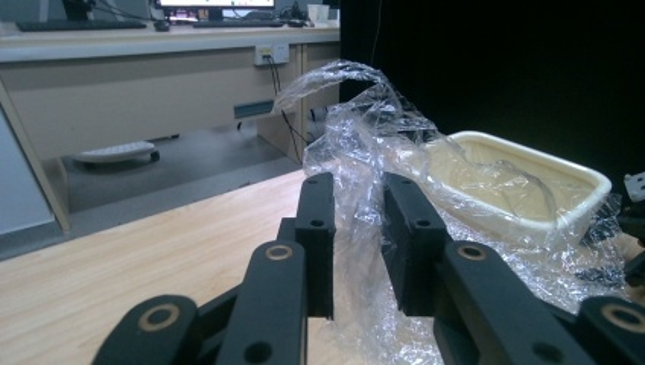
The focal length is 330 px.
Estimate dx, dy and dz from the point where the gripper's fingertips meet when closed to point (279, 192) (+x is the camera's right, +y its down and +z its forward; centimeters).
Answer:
(-8.2, 0.9, 43.9)

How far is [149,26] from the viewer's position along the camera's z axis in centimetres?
145.9

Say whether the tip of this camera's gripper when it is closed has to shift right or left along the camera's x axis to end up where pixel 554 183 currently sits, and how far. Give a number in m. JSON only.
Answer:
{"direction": "right", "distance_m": 0.235}

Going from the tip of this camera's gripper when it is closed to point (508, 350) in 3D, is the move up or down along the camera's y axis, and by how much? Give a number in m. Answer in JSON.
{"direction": "down", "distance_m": 0.017}

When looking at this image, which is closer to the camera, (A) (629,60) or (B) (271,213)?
(B) (271,213)

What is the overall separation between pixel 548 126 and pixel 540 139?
0.04m

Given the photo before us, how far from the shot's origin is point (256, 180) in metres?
1.80

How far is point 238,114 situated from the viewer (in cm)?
161.7

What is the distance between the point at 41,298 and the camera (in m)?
0.35

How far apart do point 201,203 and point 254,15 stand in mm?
1628

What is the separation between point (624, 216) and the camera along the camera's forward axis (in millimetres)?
397

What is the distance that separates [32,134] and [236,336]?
62.20 inches

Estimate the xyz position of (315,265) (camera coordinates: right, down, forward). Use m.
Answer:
(-0.002, 0.020, 0.079)

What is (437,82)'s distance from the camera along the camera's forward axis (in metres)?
1.34

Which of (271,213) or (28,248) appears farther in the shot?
(28,248)

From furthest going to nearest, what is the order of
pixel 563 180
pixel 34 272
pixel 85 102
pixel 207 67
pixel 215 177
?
pixel 215 177 > pixel 207 67 > pixel 85 102 > pixel 34 272 > pixel 563 180

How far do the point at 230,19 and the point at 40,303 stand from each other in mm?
1735

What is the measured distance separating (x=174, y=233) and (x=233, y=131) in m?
2.05

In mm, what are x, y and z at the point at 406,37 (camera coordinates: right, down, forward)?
(363, -629, 1421)

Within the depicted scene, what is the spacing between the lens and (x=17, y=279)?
14.82 inches

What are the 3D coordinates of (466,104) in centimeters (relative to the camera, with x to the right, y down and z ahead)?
(54.6, -30.0, 125.3)

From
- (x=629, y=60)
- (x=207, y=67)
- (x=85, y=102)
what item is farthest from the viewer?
(x=207, y=67)

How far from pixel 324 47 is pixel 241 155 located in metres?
0.82

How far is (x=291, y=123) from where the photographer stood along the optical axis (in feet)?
6.08

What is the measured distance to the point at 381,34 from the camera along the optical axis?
1.43 m

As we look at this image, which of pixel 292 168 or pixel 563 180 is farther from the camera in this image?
pixel 292 168

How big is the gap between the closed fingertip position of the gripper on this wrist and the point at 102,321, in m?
0.34
